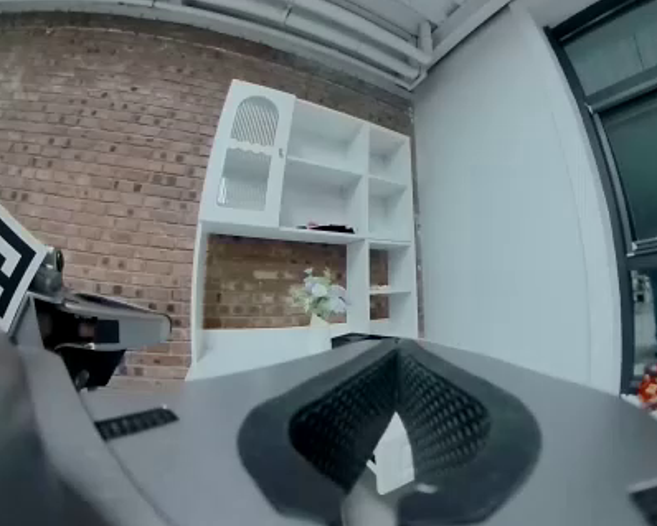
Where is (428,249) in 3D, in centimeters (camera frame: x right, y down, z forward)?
(64.2, -7.4, 153.1)

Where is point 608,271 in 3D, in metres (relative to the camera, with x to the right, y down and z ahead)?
(1.003, 0.084, 0.563)

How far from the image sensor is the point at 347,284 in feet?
4.339

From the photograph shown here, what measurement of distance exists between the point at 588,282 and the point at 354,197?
1.141 metres

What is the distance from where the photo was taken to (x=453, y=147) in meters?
1.303

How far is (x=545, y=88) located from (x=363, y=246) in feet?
3.938

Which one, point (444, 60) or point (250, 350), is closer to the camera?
point (250, 350)

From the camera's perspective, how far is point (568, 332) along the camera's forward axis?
2.348 ft

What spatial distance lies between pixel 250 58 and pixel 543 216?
1.872 meters

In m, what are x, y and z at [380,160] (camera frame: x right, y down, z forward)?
(0.312, -0.646, 1.466)

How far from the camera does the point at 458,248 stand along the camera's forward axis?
1289 mm

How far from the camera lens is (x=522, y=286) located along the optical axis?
921 millimetres

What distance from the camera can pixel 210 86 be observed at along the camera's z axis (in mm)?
1189

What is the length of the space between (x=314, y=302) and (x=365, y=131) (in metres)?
0.957

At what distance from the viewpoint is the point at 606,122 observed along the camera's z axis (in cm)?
60.4

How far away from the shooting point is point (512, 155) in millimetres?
928

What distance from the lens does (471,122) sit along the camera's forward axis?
1158mm

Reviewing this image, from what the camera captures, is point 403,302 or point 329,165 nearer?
point 329,165

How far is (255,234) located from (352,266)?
0.491 m

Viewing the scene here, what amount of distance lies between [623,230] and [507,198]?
1.914ft

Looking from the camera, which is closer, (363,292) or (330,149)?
(363,292)
